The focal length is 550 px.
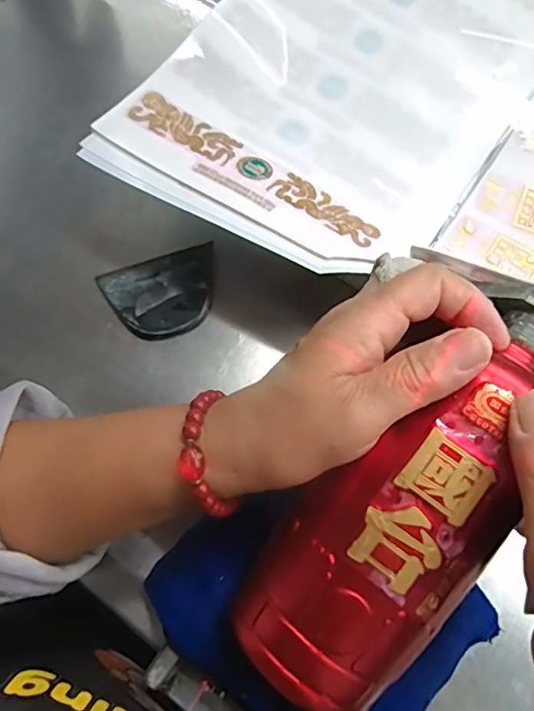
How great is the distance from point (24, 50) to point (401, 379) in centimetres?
46.7

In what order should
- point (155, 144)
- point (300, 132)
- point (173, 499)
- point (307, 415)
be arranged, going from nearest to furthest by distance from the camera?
1. point (307, 415)
2. point (173, 499)
3. point (155, 144)
4. point (300, 132)

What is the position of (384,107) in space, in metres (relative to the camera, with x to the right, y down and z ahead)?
(0.080, -0.169, 0.372)

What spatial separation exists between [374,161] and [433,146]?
4.2cm

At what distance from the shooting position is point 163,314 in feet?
1.219

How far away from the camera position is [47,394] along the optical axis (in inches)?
11.95

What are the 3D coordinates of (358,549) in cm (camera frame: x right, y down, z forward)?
(3.6, 7.6, 21.5)

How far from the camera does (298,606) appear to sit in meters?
0.226

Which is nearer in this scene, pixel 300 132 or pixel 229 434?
pixel 229 434

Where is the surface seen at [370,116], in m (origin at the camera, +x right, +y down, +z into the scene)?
(0.070, -0.162, 0.371)

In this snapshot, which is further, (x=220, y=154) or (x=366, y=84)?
(x=366, y=84)

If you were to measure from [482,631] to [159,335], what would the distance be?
0.259 meters

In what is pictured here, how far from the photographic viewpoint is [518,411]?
0.206m

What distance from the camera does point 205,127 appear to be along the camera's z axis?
13.78 inches

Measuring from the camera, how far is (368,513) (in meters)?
0.217

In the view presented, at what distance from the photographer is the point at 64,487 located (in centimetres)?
24.1

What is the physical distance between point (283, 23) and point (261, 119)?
0.079 metres

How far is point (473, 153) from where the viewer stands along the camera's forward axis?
1.187 ft

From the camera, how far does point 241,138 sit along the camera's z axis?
35.4cm

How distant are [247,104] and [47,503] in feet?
0.903

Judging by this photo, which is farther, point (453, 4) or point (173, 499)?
point (453, 4)

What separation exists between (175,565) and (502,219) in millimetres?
288

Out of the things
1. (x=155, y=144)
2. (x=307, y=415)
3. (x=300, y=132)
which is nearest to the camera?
(x=307, y=415)
